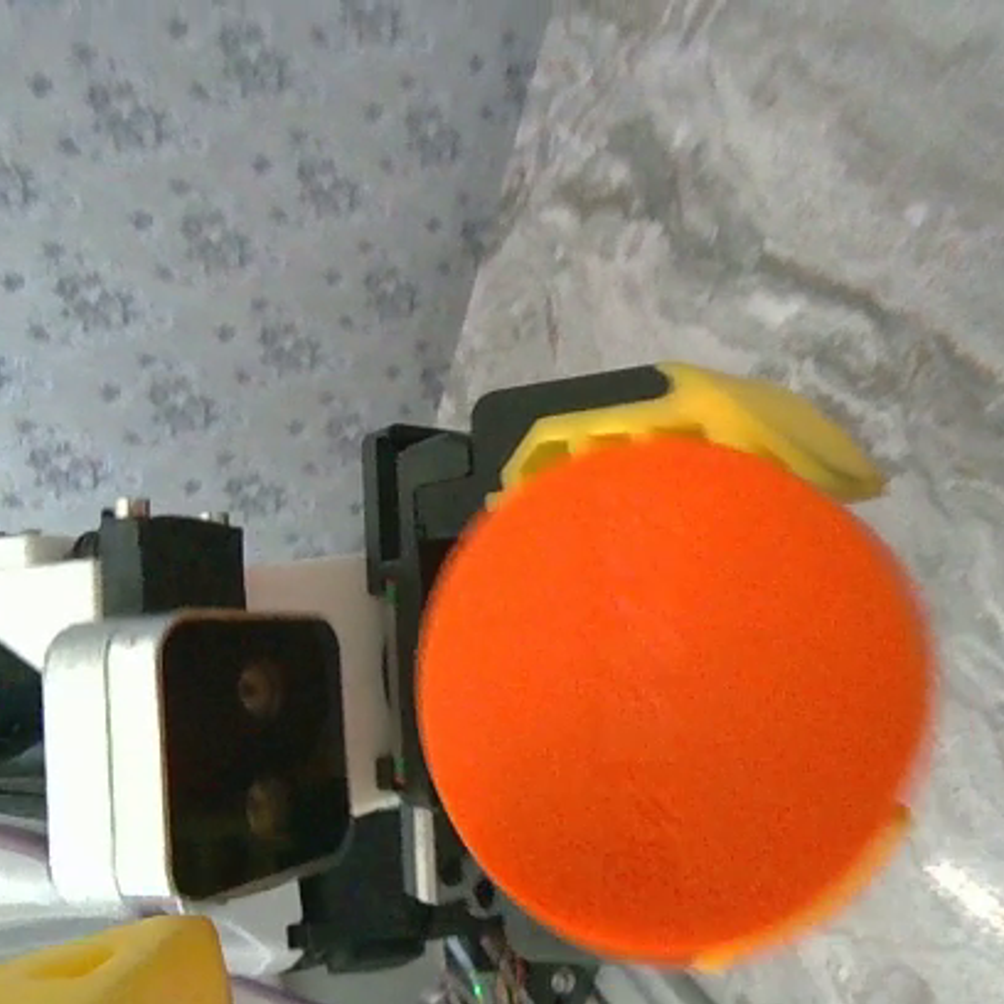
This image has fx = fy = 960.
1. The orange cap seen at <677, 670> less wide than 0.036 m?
No.
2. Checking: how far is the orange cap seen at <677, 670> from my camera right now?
~0.085 m.
